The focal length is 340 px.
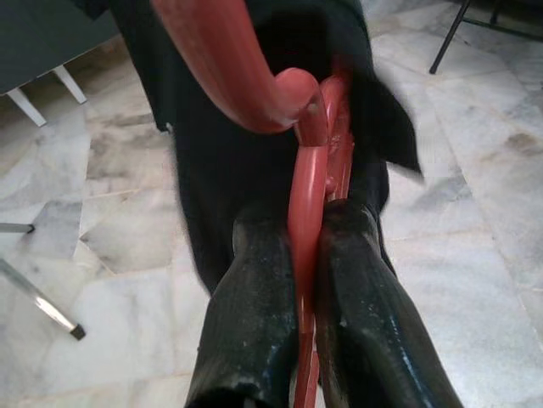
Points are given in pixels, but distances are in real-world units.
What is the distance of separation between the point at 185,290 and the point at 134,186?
434mm

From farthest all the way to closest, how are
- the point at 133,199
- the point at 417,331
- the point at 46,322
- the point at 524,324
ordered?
the point at 133,199
the point at 46,322
the point at 524,324
the point at 417,331

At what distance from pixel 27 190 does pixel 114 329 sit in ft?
2.215

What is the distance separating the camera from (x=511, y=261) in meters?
0.815

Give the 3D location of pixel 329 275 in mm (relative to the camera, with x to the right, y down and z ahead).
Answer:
(11, 13, 66)

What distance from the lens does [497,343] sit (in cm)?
72.3

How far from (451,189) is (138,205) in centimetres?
93.2

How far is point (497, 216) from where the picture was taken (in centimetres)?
88.1

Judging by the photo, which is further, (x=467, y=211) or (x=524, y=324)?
(x=467, y=211)

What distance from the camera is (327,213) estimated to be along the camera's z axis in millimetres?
85

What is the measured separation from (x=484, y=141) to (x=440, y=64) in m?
0.387

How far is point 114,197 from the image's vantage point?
1.115 meters

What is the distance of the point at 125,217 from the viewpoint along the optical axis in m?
1.059

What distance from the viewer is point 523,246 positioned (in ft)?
2.722

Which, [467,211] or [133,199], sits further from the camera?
[133,199]

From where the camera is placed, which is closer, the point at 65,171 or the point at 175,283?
the point at 175,283

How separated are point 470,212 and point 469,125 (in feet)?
1.056

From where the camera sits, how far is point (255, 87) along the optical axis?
6.3 cm

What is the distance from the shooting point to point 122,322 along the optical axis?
0.869 meters

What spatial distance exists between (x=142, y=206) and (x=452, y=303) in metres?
0.902

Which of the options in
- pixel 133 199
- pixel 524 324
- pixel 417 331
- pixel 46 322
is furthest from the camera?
pixel 133 199

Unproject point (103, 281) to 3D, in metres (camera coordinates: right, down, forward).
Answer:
(-0.463, 0.206, 0.941)

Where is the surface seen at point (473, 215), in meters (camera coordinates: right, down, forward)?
(0.532, 0.021, 0.893)
